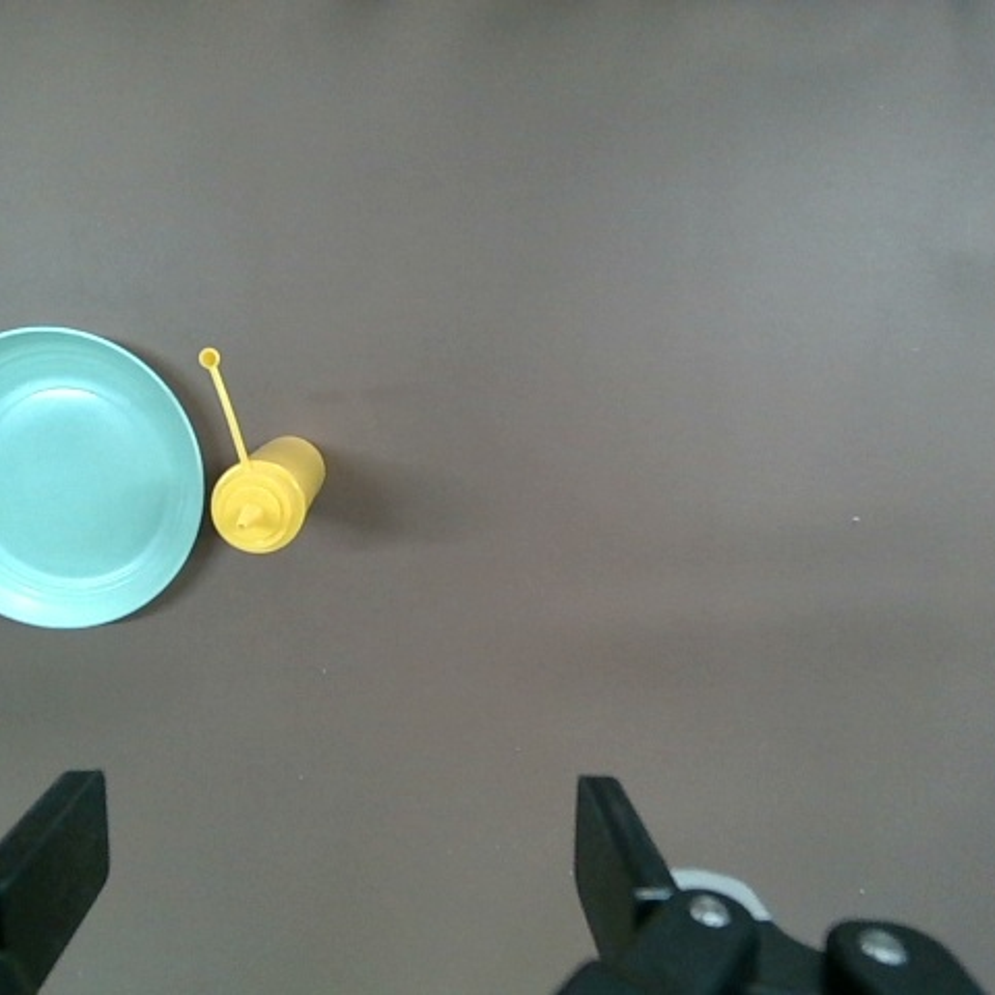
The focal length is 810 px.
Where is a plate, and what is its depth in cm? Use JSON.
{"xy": [52, 461], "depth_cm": 54.0}
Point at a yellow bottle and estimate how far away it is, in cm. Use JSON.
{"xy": [264, 496], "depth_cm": 39.5}
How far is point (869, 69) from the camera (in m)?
0.501
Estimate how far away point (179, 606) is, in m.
0.561
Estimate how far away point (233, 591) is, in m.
0.559
